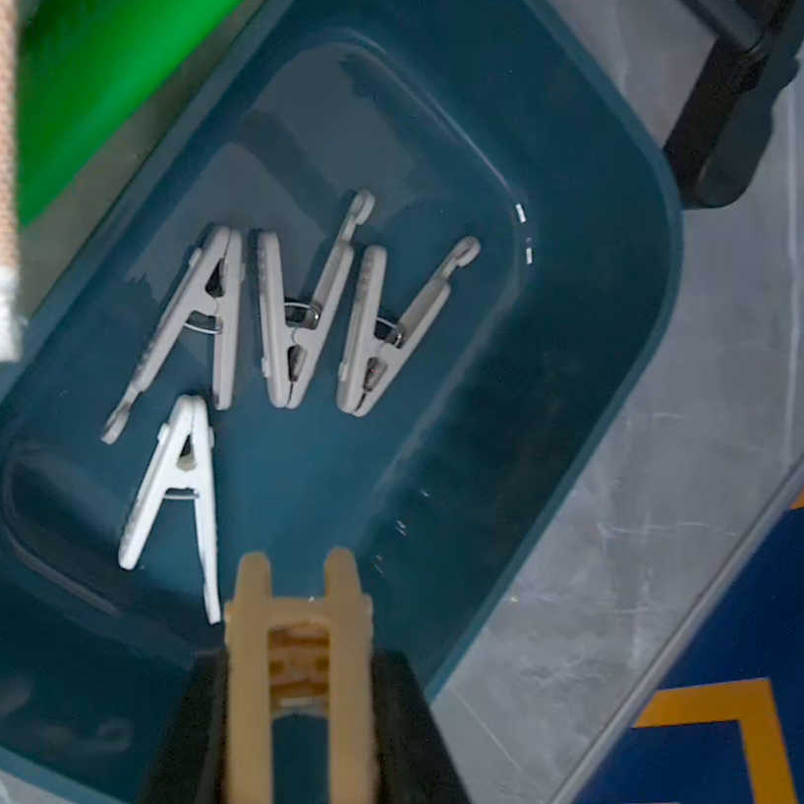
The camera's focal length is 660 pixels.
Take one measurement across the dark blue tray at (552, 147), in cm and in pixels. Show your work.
Physical size ≈ 24.7 cm
Edge pixels: (35, 784), (571, 31)
Size in the image = √((571 - 35)² + (784 - 31)²) = 924 px
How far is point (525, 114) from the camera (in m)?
0.230
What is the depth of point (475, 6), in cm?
20.1
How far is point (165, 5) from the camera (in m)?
0.129
